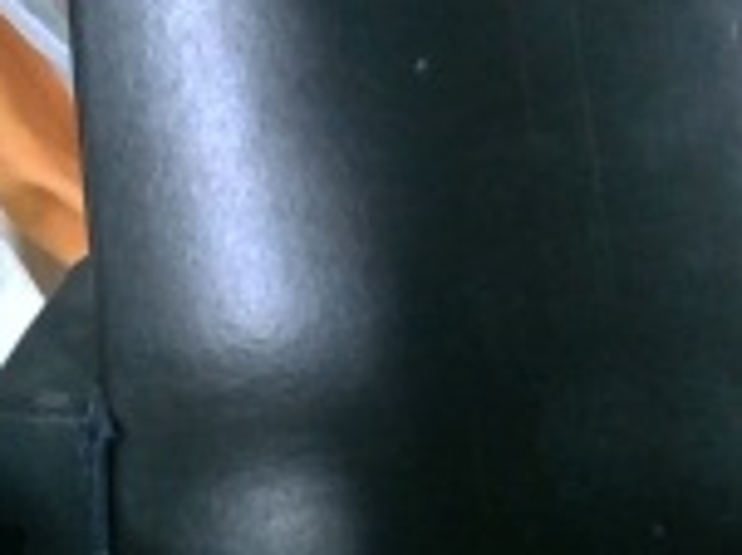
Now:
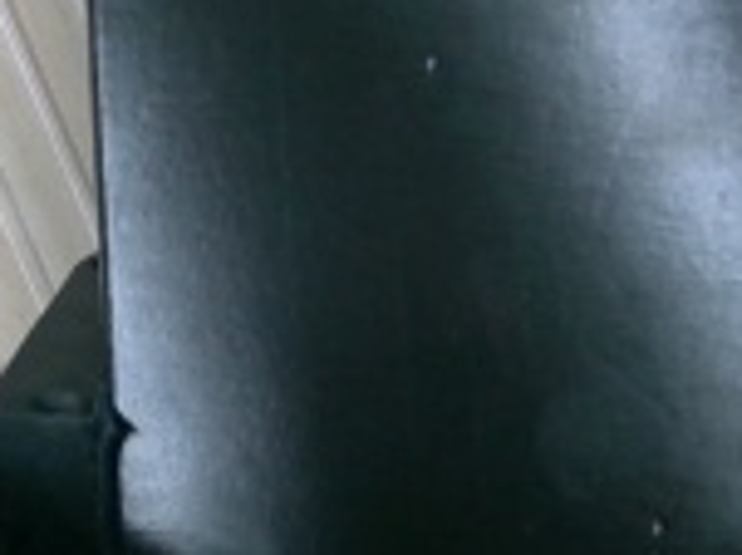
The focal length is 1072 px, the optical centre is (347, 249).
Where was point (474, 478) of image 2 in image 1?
moved
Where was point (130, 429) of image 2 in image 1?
moved
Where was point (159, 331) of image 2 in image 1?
moved
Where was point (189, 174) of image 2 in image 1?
moved
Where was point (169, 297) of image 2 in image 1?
moved
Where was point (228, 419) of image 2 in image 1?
moved
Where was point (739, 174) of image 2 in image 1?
moved
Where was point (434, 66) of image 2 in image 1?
moved
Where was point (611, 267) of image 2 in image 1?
moved
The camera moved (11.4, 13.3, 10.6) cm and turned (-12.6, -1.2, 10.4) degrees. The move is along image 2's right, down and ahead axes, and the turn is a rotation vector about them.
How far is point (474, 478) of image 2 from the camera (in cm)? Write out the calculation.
Match in image 1: it moved, so can't triangulate
Depth ≈ 7.1 cm
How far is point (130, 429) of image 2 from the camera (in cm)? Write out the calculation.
Match in image 1: it moved, so can't triangulate
Depth ≈ 7.3 cm
